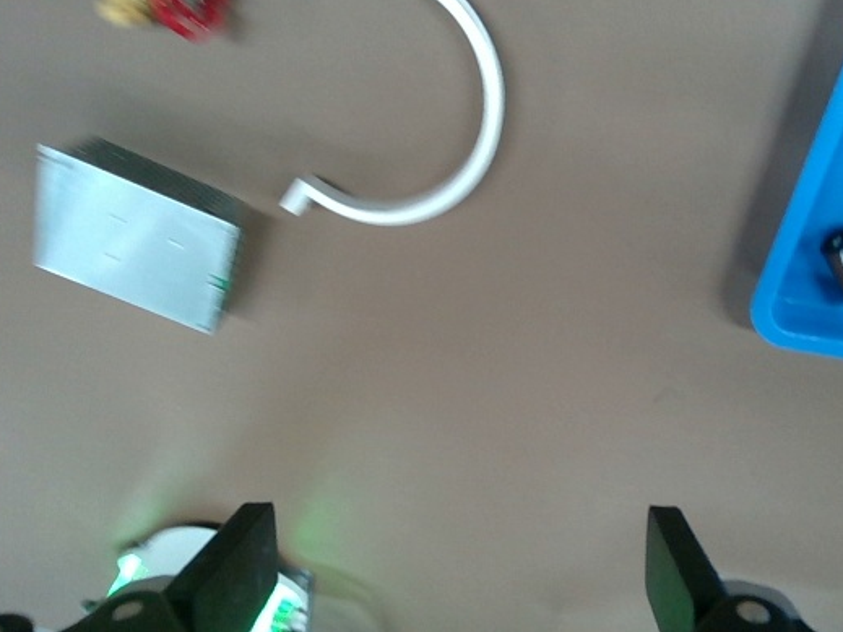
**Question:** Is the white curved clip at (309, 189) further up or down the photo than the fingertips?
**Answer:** up

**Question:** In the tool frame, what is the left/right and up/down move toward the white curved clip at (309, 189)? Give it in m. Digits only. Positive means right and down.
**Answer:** [-0.12, -0.11]

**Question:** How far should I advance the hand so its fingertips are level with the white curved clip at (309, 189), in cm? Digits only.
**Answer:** 27

